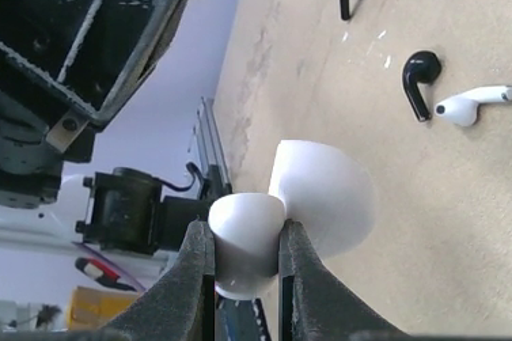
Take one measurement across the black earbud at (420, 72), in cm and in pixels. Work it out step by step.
Physical span: about 2.7 cm
Edge pixels: (413, 108), (426, 50)
Span in the image = sqrt((426 - 413)^2 + (108 - 50)^2) = 59 px
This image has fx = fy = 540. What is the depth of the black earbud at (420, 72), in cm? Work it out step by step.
Distance from the camera = focal length * physical span / span in the image = 540 * 2.7 / 59 = 24.7 cm
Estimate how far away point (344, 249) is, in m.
0.156
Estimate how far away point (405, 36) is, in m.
0.284
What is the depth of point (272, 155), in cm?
48.1
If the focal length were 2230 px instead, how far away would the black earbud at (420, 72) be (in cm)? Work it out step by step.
Distance from the camera = focal length * physical span / span in the image = 2230 * 2.7 / 59 = 102.1 cm
